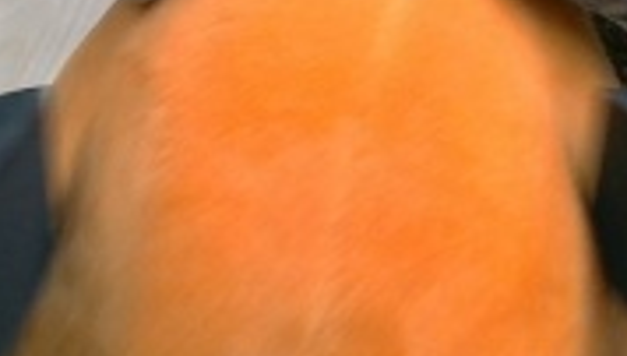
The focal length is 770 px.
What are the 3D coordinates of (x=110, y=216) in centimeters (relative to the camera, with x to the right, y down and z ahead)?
(-2.2, 0.4, 8.2)

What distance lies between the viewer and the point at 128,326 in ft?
0.286

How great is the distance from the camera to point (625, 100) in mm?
92

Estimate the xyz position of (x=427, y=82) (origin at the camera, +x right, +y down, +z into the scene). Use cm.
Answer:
(1.4, -1.2, 9.8)

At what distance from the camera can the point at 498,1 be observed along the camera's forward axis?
110 millimetres

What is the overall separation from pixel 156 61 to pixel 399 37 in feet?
0.105

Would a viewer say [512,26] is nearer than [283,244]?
No

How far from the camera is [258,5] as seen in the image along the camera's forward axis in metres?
0.101

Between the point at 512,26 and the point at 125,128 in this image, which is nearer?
the point at 125,128

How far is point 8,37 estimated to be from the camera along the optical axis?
25.0 cm

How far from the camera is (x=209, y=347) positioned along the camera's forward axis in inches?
3.34

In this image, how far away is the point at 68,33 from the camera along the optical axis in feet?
0.830

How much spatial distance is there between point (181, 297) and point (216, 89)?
0.026 m

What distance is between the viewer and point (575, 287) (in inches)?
3.41

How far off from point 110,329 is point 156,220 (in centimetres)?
1.3
